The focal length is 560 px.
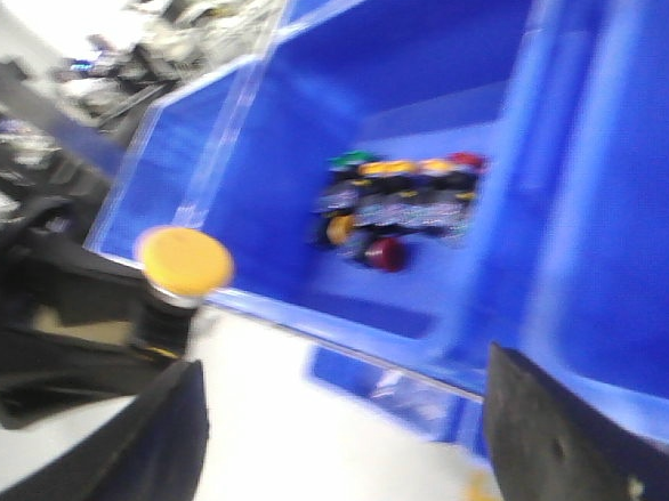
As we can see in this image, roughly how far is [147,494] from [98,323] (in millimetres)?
205

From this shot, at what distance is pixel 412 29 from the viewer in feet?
1.806

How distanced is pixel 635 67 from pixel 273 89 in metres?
0.478

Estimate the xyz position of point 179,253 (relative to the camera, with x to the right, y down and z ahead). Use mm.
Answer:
(-65, 1, 237)

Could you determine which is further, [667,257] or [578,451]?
[667,257]

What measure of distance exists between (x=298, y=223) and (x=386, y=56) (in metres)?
0.226

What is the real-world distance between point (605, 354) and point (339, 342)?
0.509 feet

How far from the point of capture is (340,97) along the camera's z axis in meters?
0.722

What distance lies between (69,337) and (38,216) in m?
0.081

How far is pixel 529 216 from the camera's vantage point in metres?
0.315

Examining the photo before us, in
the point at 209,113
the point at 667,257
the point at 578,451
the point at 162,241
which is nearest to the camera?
the point at 578,451

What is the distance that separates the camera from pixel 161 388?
0.099 m

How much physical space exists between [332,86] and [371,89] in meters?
0.053

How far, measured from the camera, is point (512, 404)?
10.0 centimetres

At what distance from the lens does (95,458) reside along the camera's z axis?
3.09 inches

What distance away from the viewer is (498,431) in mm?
108

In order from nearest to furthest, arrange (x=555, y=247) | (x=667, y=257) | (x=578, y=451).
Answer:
1. (x=578, y=451)
2. (x=555, y=247)
3. (x=667, y=257)

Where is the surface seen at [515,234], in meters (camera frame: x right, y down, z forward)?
(0.100, -0.009, 0.312)

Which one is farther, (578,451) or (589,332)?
(589,332)

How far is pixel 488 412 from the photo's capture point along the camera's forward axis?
11.5 cm

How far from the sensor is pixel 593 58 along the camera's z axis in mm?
331

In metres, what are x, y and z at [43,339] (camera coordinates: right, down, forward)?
(-0.124, 0.038, 0.242)

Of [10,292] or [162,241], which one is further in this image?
[10,292]
